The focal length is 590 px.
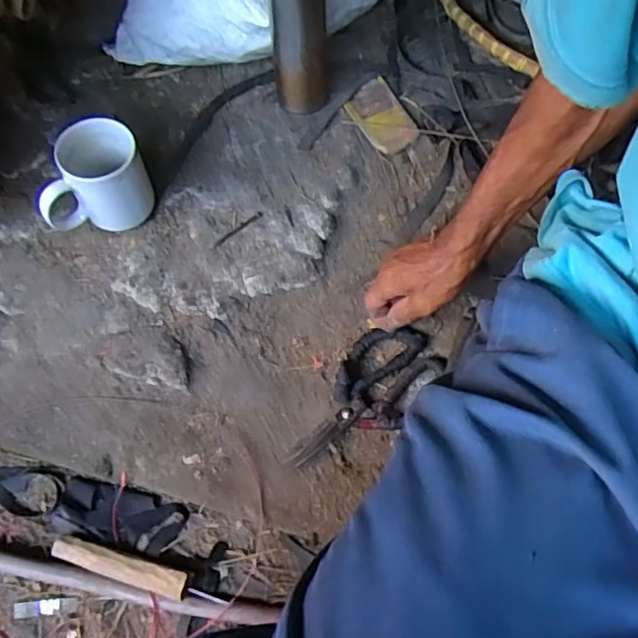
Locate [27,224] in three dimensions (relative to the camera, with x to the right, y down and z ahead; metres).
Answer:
(-0.323, -0.105, 0.653)

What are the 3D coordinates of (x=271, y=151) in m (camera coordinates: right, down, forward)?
(-0.058, -0.202, 0.709)

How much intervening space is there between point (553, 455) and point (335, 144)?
0.541 metres

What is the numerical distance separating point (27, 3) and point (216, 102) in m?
0.218

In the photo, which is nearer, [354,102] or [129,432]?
[129,432]

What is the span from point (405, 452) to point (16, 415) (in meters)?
0.499

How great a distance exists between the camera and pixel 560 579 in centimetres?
24.2

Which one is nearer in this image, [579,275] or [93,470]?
[579,275]

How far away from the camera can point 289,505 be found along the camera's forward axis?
0.607 m

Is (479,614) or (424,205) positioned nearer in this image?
(479,614)

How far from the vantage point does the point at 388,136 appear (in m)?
0.729

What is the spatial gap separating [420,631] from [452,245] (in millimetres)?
366

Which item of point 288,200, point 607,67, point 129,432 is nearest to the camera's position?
point 607,67

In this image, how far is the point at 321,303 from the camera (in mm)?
665

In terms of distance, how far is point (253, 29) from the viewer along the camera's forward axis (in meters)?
0.686

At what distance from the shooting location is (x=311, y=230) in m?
0.673

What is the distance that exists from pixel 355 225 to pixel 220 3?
292 mm

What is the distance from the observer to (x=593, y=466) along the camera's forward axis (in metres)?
0.260

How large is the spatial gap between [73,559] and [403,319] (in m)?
0.423

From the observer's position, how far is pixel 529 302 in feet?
1.062

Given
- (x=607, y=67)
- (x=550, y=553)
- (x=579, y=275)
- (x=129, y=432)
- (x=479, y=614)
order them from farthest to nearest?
(x=129, y=432)
(x=579, y=275)
(x=607, y=67)
(x=550, y=553)
(x=479, y=614)

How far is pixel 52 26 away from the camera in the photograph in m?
0.714

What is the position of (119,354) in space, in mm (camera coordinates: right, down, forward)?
(-208, 37, 614)
